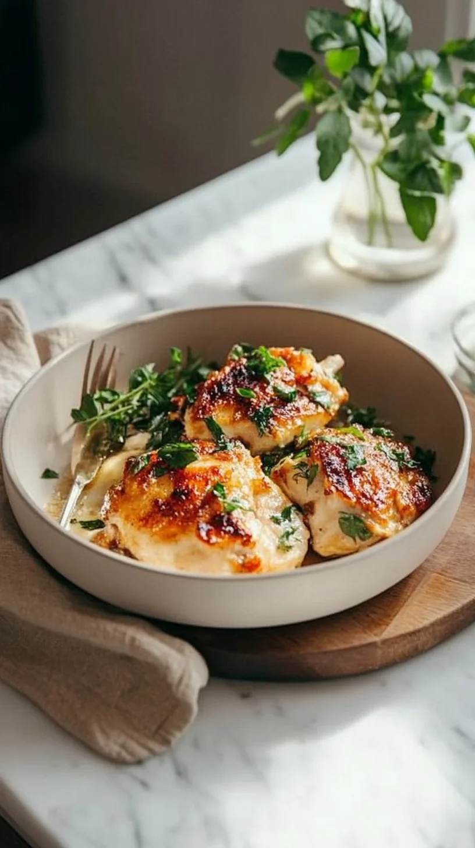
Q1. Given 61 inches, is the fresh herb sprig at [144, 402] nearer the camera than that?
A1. yep

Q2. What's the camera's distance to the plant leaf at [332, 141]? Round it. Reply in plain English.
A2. 43 inches from the camera.

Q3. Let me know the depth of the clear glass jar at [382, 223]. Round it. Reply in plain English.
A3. Somewhere near 47 inches.

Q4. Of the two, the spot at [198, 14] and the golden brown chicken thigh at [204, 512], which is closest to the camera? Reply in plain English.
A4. The golden brown chicken thigh at [204, 512], by the look of it.

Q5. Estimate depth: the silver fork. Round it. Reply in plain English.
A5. That's 39 inches.

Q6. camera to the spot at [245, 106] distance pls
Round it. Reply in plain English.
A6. 62 inches.

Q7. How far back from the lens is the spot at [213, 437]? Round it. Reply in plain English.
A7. 38 inches, roughly.

